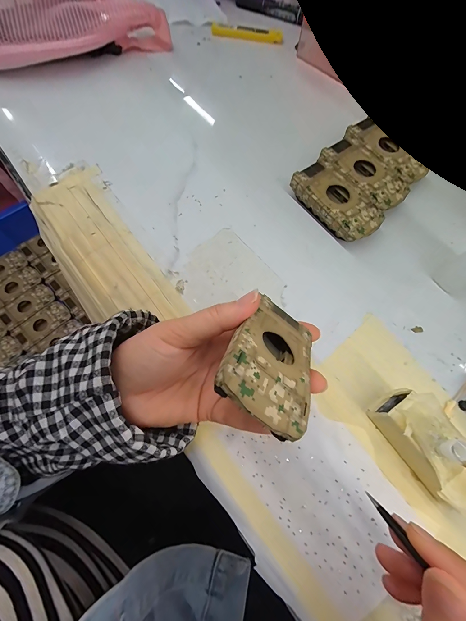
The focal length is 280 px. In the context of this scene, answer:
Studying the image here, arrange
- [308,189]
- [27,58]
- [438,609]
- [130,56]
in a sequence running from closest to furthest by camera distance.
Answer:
[438,609] < [308,189] < [27,58] < [130,56]

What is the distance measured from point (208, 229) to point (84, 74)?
296 millimetres

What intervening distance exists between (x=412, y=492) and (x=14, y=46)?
23.83 inches

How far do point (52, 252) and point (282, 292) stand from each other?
0.776ft

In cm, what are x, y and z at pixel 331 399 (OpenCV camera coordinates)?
(8.2, 7.5, 23.8)

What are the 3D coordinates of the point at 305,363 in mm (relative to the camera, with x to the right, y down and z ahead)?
(44, 33, 173)

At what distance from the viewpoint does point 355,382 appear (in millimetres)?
247

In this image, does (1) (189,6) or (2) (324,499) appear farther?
(1) (189,6)

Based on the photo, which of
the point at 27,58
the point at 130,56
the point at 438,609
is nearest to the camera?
the point at 438,609

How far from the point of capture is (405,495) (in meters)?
0.217

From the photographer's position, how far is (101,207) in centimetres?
29.6

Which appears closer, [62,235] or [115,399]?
[115,399]

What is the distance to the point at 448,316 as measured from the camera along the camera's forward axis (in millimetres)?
274

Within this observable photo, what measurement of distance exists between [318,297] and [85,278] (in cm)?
22.4

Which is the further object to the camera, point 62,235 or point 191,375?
point 62,235

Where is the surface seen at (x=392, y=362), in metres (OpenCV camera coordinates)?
(0.144, 0.047, 0.257)

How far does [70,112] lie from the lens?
38.4 cm

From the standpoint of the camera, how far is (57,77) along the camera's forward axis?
35.9 centimetres

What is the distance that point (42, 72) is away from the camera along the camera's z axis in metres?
0.348

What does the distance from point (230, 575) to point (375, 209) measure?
1.440ft

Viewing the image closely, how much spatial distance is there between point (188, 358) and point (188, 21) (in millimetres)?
530

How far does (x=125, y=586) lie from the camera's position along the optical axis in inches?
8.45

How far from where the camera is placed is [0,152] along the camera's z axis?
0.327m
